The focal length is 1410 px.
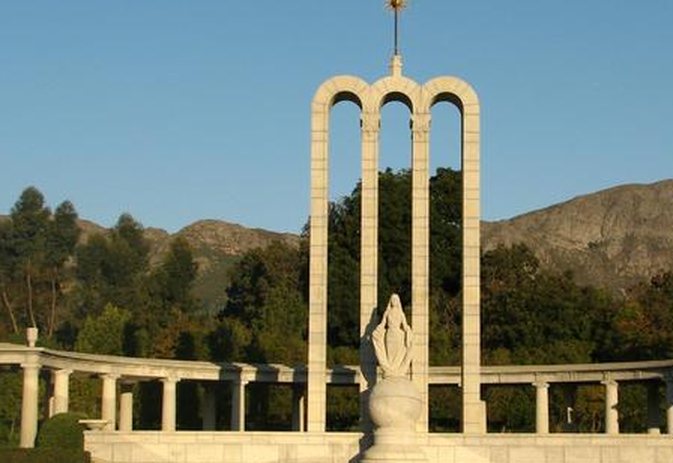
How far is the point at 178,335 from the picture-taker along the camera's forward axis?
72.8 meters

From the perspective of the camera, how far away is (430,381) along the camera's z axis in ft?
170

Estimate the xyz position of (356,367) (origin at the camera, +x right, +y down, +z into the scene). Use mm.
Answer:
(731, 4893, 50816)

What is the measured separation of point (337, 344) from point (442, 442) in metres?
28.0

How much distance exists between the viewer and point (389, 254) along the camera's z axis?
68218 millimetres

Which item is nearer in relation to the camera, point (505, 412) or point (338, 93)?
point (338, 93)

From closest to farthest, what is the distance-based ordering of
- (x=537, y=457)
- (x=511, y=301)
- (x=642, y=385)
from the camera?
(x=537, y=457), (x=642, y=385), (x=511, y=301)

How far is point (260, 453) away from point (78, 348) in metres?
31.4

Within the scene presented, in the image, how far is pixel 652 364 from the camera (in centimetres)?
4962

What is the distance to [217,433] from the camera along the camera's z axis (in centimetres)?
3951

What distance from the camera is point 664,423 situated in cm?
6030

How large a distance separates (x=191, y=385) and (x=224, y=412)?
7.01 metres

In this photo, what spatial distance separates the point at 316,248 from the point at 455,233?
28.9 metres

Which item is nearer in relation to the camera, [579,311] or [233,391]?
[233,391]

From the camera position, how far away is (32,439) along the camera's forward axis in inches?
1727

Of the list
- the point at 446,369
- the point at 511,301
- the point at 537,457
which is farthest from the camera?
the point at 511,301

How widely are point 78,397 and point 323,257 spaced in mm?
22738

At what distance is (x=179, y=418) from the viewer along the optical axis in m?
64.1

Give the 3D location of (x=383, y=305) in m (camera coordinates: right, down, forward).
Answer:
(2.42, 3.80, 72.18)

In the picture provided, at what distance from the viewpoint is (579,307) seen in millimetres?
71687

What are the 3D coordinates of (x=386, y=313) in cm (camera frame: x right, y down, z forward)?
(139, 226, 3890)

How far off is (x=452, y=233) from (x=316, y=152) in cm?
2779

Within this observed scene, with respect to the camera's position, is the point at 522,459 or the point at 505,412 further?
the point at 505,412
